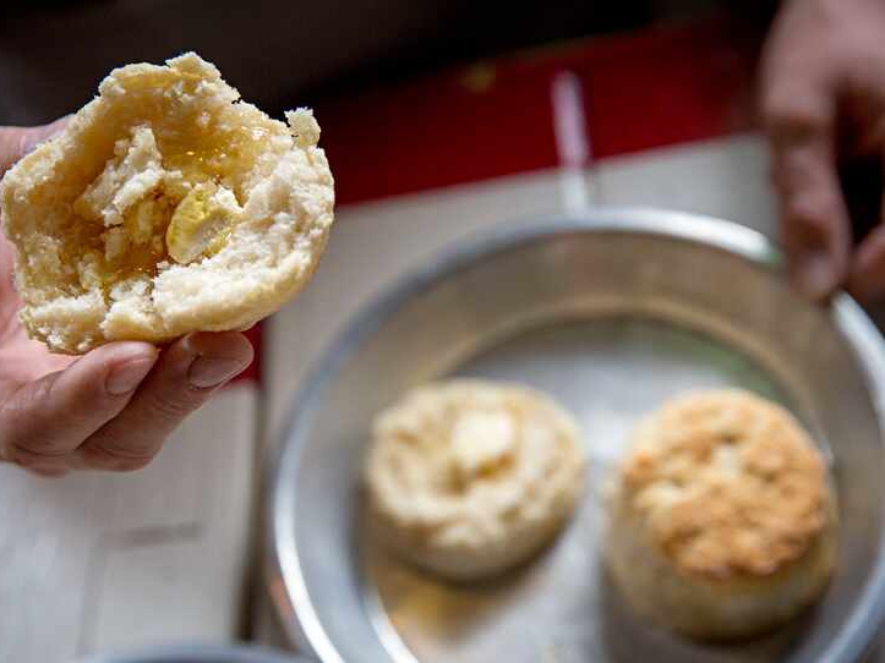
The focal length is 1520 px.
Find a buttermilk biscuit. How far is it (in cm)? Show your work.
Position in the image: (165, 211)
Edge pixels: (16, 264), (322, 154)
Size in pixels = √((322 - 16)² + (264 - 154)²) = 325 px
Actual size ≈ 7.1 cm
Depth = focal length × actual size / size in pixels = 1520 × 7.1 / 325 = 33.2 cm
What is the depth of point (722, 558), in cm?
47.3
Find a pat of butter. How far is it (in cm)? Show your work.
Position in the image: (202, 223)
Edge pixels: (174, 258), (228, 190)
Size in pixels = √((228 - 174)² + (258 - 190)²) = 87 px
Actual size ≈ 1.9 cm
Depth = focal length × actual size / size in pixels = 1520 × 1.9 / 87 = 33.2 cm
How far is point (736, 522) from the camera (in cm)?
48.1
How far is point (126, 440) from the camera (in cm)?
36.6
